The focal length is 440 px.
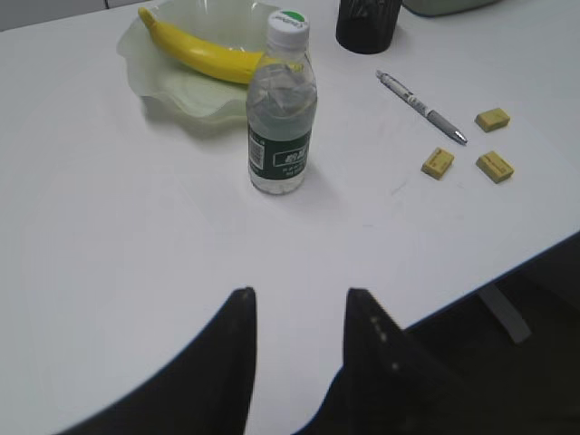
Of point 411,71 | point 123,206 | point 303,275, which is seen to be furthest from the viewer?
point 411,71

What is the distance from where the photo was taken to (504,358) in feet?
3.693

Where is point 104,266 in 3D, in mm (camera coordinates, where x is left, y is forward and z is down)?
(156, 378, 56)

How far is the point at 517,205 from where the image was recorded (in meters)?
0.447

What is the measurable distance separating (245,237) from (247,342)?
0.303 metres

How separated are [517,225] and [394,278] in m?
0.142

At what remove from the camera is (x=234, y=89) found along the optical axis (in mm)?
531

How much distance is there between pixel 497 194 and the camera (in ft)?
1.490

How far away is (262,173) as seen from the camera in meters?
0.410

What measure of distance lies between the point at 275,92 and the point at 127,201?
181 millimetres

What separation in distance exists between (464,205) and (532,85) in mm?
238

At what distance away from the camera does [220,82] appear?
538 mm

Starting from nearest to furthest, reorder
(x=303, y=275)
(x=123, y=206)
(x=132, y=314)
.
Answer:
(x=132, y=314) → (x=303, y=275) → (x=123, y=206)

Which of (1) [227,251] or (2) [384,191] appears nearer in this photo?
(1) [227,251]

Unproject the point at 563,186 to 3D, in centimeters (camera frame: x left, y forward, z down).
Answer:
(-28.3, 46.6, -1.5)

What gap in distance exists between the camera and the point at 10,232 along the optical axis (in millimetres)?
394

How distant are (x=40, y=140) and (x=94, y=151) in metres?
0.059

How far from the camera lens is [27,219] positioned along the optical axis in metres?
0.403

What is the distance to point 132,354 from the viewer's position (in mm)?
335

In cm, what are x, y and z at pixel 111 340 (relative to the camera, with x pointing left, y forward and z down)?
(13.5, 34.0, 10.6)

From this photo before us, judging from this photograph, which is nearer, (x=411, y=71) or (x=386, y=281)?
(x=386, y=281)

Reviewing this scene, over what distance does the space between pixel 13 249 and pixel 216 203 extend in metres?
0.175

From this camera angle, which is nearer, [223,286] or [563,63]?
[223,286]
